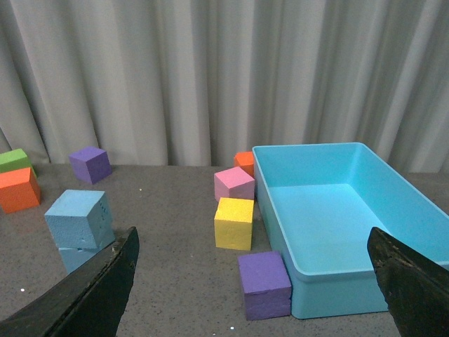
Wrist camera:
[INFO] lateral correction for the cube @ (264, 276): right
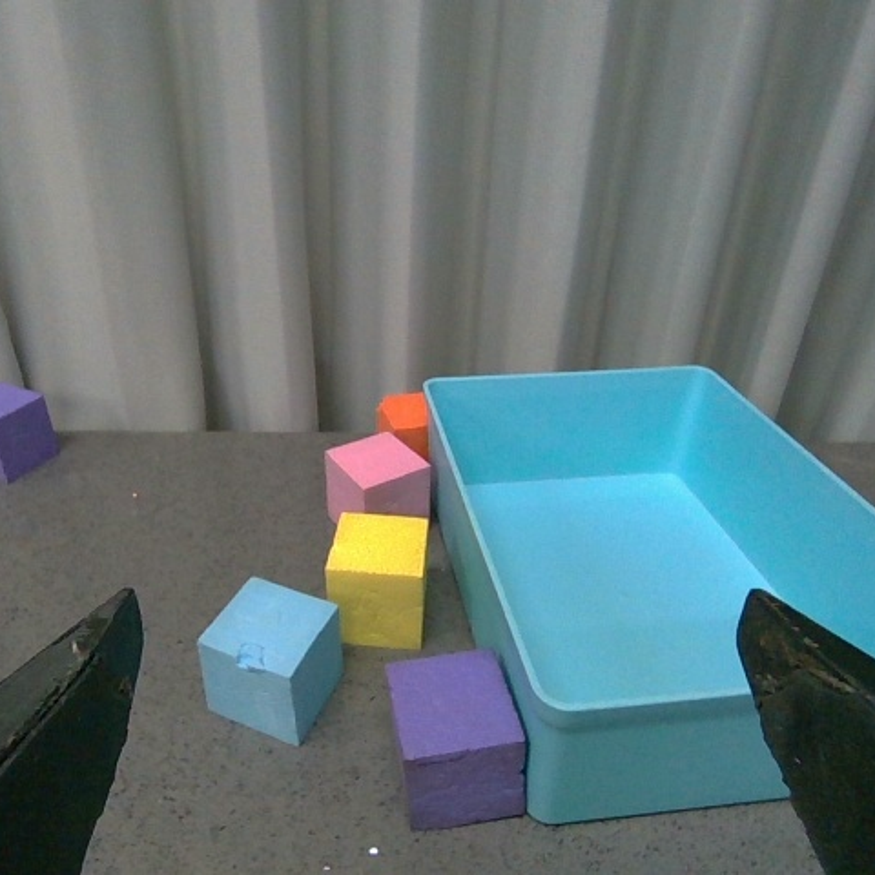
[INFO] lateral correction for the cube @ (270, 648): left
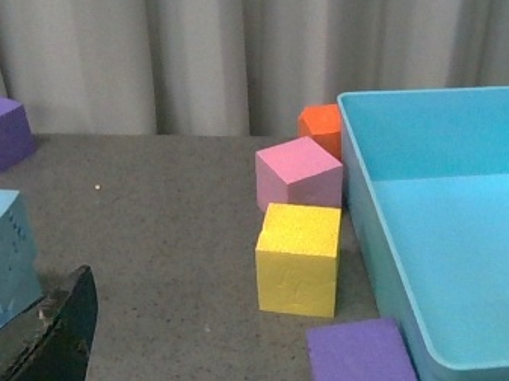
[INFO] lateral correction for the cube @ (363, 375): right
